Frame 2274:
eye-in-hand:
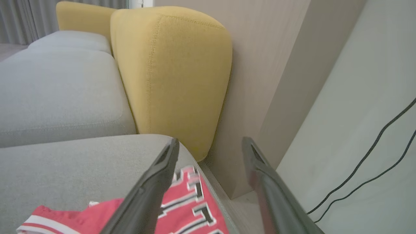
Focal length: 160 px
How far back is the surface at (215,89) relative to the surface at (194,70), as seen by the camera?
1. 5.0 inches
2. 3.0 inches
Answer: 2
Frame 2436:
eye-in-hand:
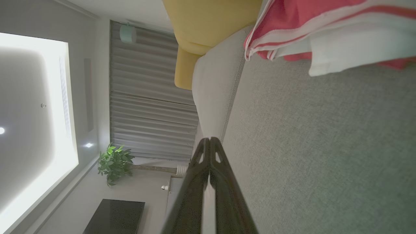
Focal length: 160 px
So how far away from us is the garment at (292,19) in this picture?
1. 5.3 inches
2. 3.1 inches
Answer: 1
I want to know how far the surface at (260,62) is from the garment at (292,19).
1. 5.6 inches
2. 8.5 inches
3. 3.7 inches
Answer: 1
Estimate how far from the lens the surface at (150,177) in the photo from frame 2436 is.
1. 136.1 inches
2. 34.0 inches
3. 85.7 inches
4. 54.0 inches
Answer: 1
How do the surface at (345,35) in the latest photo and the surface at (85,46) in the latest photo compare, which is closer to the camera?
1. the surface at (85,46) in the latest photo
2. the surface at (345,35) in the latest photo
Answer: 2
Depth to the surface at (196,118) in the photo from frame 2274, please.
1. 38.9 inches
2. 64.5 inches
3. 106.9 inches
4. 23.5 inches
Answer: 4
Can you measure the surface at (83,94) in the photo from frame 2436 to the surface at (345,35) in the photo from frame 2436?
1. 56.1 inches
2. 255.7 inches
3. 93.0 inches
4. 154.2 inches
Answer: 4
